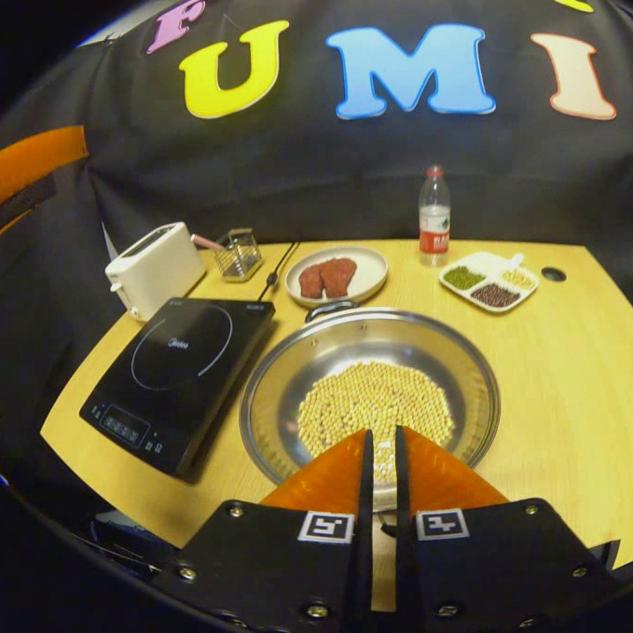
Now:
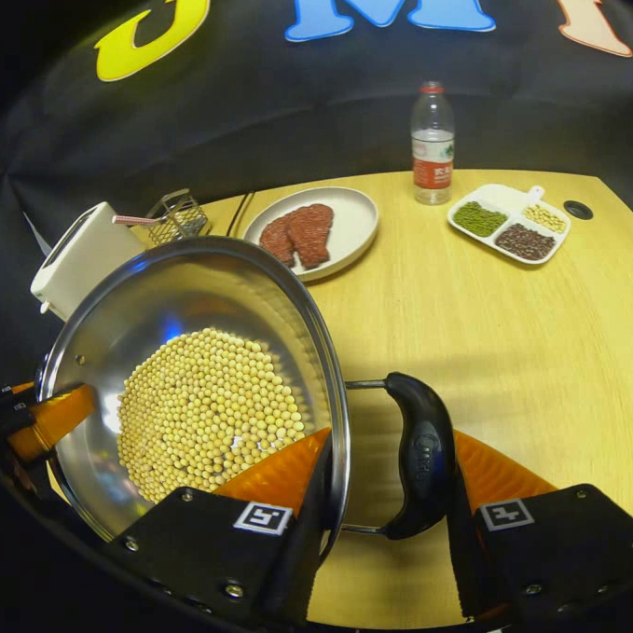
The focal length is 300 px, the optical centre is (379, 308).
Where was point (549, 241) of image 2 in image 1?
[515, 296]
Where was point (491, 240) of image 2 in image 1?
[468, 293]
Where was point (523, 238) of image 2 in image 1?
[494, 293]
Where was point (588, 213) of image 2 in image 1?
[562, 277]
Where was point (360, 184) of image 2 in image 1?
[379, 246]
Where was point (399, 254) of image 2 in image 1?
[397, 299]
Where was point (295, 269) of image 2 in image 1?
[322, 300]
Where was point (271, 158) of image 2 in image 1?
[317, 218]
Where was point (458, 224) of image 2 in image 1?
[445, 281]
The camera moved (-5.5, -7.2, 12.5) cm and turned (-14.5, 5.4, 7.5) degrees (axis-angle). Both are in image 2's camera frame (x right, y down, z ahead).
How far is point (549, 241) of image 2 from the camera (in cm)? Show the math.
Same point in image 1: (515, 296)
Lens distortion: too large to triangulate
Depth by eye ~ 35.3 cm
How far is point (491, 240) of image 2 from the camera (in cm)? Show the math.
Same point in image 1: (468, 293)
Lens distortion: too large to triangulate
Depth by eye ~ 35.9 cm
